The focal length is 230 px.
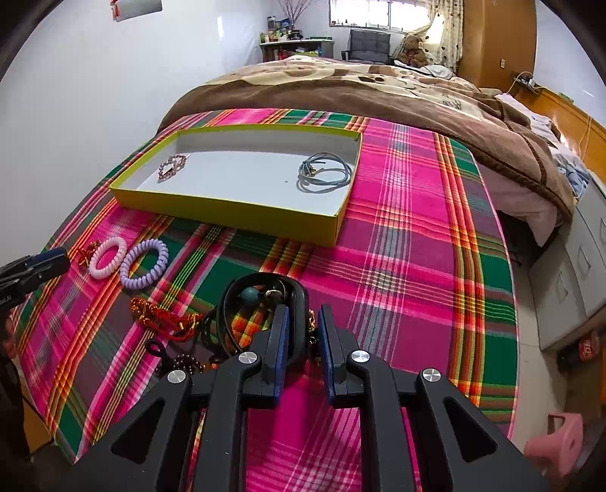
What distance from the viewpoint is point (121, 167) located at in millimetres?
309

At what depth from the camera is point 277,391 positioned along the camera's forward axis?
2.55 inches

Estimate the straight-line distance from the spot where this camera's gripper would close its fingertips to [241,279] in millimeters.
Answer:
47

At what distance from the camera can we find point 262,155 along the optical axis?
266mm

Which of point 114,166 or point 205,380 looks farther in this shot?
point 114,166

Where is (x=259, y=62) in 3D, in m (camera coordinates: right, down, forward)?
(-0.469, -2.159, 1.931)

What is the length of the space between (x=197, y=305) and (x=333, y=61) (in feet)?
6.30

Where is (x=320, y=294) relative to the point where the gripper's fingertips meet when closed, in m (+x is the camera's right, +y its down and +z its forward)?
(0.011, -0.010, 0.022)

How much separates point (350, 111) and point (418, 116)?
0.21 metres

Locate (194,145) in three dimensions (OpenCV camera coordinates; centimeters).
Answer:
(-16.4, -16.6, 30.1)

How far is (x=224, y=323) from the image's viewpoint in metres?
0.13

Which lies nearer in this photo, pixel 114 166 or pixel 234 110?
pixel 234 110

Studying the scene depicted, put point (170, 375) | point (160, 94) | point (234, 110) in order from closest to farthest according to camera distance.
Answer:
point (170, 375) → point (234, 110) → point (160, 94)

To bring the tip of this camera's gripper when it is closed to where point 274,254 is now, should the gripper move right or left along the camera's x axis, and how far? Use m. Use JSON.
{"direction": "left", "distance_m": 0.021}

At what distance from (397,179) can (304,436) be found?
0.24 meters

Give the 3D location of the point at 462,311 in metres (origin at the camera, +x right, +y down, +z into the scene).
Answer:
(0.115, 0.041, 0.134)

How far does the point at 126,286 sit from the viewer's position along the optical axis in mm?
154

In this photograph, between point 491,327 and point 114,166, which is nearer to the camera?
point 491,327

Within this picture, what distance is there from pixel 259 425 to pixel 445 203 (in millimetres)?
247

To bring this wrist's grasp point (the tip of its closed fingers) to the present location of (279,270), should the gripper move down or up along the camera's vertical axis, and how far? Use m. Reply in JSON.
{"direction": "up", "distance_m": 0.025}

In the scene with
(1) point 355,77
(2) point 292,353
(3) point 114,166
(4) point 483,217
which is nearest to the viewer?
(2) point 292,353

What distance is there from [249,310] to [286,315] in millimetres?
48

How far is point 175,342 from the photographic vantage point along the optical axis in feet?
0.43

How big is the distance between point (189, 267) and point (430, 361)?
0.19 meters

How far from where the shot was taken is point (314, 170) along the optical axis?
0.23 m

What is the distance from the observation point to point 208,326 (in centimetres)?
13.9

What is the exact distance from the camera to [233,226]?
0.19 metres
